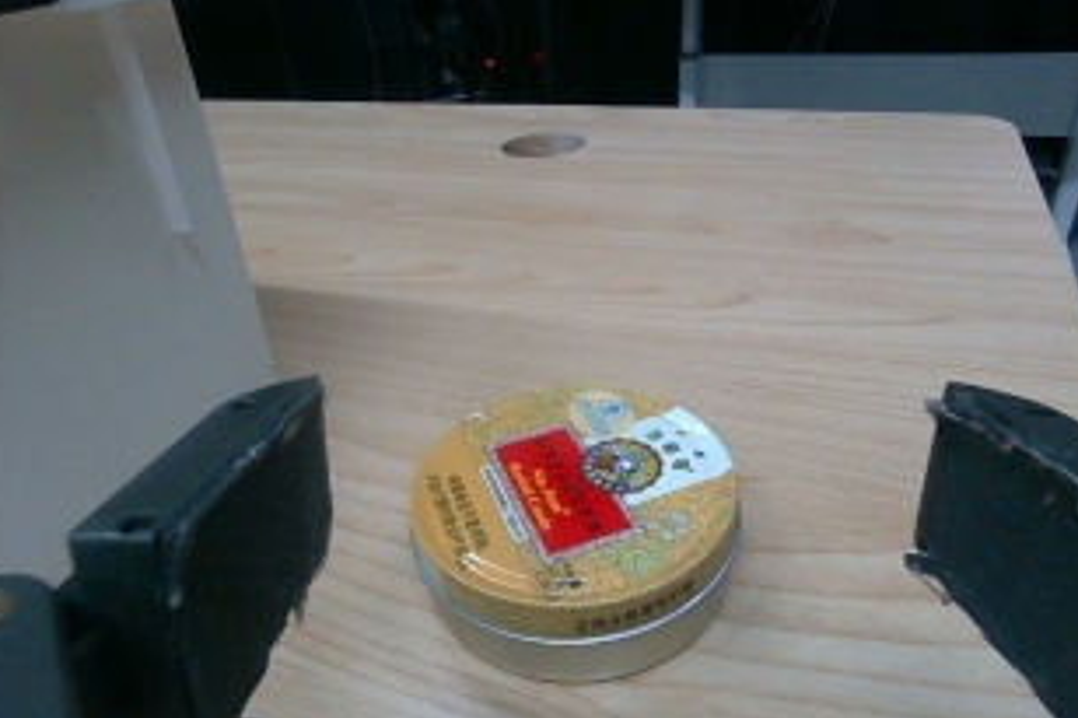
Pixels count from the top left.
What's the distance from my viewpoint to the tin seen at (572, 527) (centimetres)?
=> ~15 centimetres
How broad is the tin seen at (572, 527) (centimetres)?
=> ~7 centimetres
